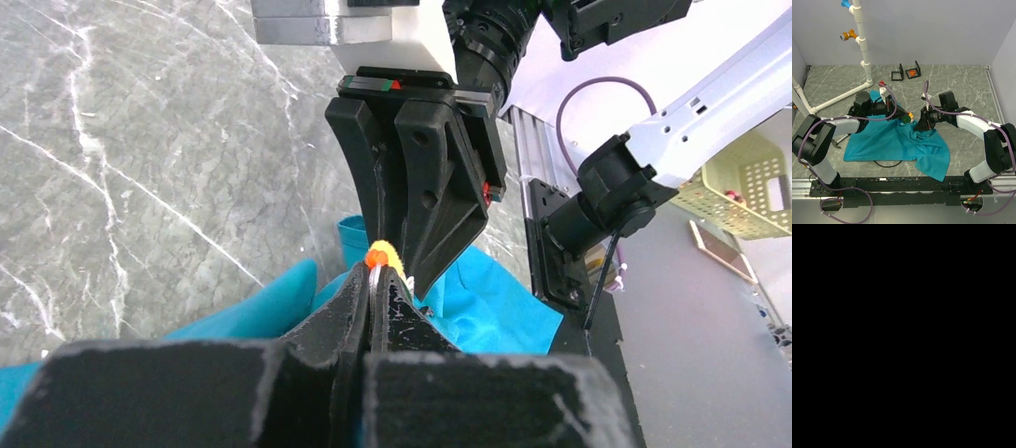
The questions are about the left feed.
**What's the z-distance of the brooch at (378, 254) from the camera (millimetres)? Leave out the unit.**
149

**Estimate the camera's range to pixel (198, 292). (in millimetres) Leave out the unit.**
283

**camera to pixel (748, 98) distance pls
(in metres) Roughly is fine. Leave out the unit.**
0.33

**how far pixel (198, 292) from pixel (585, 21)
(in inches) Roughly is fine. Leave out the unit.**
12

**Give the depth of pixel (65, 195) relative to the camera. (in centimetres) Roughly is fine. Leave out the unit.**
28

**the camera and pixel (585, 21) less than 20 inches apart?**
yes

